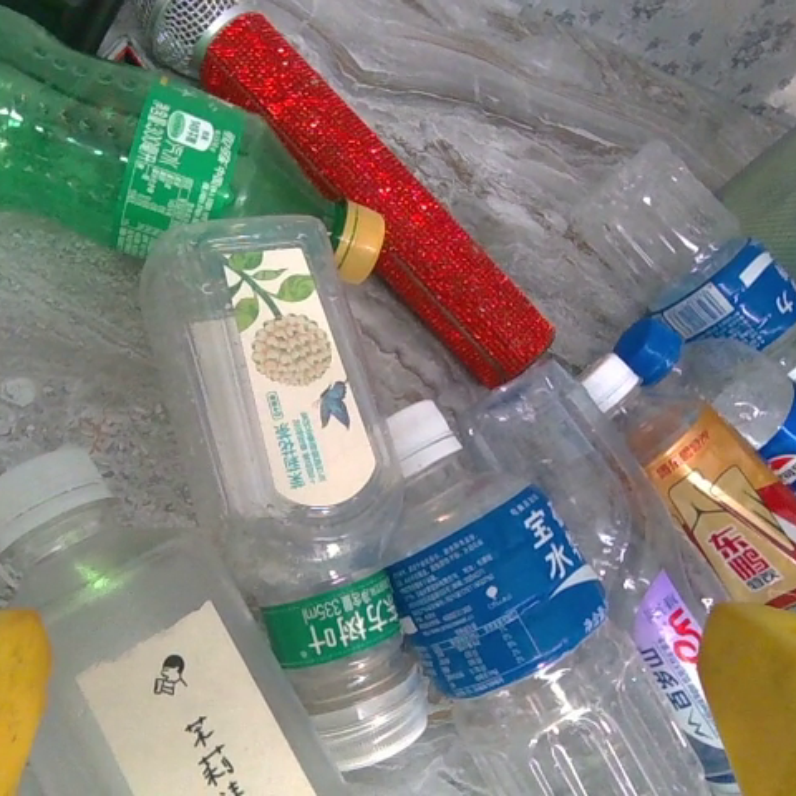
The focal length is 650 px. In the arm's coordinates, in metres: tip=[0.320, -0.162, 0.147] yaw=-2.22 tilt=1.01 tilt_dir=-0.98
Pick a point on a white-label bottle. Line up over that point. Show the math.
White-label bottle: at (138, 665)
Where the gripper would land: (232, 679)
Offset right in the picture ≈ -0.022 m
Offset up in the picture ≈ 0.002 m
Picture right, in the arm's axes = (cos(yaw), sin(yaw)) = (cos(-2.22), sin(-2.22)) = (-0.605, -0.797)
Picture up, in the arm's axes = (-sin(yaw), cos(yaw)) = (0.797, -0.605)
Move = offset right × picture right + offset up × picture up = -0.022 × (-0.605, -0.797) + 0.002 × (0.797, -0.605) = (0.015, 0.016) m
New position = tip + move = (0.320, -0.162) + (0.015, 0.016) = (0.335, -0.146) m
Distance to move = √(0.015² + 0.016²) = 0.022 m
Lined up before moving (within 0.02 m)? 0.022 ≥ 0.02, so no
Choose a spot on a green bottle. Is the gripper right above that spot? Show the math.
Green bottle: at (73, 125)
Where the gripper would land: (232, 679)
Offset right in the picture ≈ -0.064 m
Offset up in the picture ≈ 0.152 m
Picture right, in the arm's axes = (cos(yaw), sin(yaw)) = (cos(-2.22), sin(-2.22)) = (-0.605, -0.797)
Picture up, in the arm's axes = (-sin(yaw), cos(yaw)) = (0.797, -0.605)
Move = offset right × picture right + offset up × picture up = -0.064 × (-0.605, -0.797) + 0.152 × (0.797, -0.605) = (0.160, -0.041) m
New position = tip + move = (0.320, -0.162) + (0.160, -0.041) = (0.480, -0.203) m
Distance to move = √(0.160² + (-0.041)²) = 0.165 m
Lined up (within 0.02 m)? 0.165 ≥ 0.02, so no
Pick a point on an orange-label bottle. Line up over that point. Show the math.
Orange-label bottle: at (743, 539)
Where the gripper would land: (232, 679)
Offset right in the picture ≈ 0.203 m
Offset up in the picture ≈ 0.058 m
Picture right, in the arm's axes = (cos(yaw), sin(yaw)) = (cos(-2.22), sin(-2.22)) = (-0.605, -0.797)
Picture up, in the arm's axes = (-sin(yaw), cos(yaw)) = (0.797, -0.605)
Move = offset right × picture right + offset up × picture up = 0.203 × (-0.605, -0.797) + 0.058 × (0.797, -0.605) = (-0.077, -0.197) m
New position = tip + move = (0.320, -0.162) + (-0.077, -0.197) = (0.243, -0.359) m
Distance to move = √((-0.077)² + (-0.197)²) = 0.212 m
Lined up before moving (within 0.02 m)? 0.212 ≥ 0.02, so no
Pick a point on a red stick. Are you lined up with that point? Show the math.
Red stick: at (385, 208)
Where the gripper would land: (232, 679)
Offset right in the picture ≈ 0.051 m
Offset up in the picture ≈ 0.181 m
Picture right, in the arm's axes = (cos(yaw), sin(yaw)) = (cos(-2.22), sin(-2.22)) = (-0.605, -0.797)
Picture up, in the arm's axes = (-sin(yaw), cos(yaw)) = (0.797, -0.605)
Move = offset right × picture right + offset up × picture up = 0.051 × (-0.605, -0.797) + 0.181 × (0.797, -0.605) = (0.113, -0.150) m
New position = tip + move = (0.320, -0.162) + (0.113, -0.150) = (0.433, -0.312) m
Distance to move = √(0.113² + (-0.150)²) = 0.188 m
Lined up (within 0.02 m)? 0.188 ≥ 0.02, so no
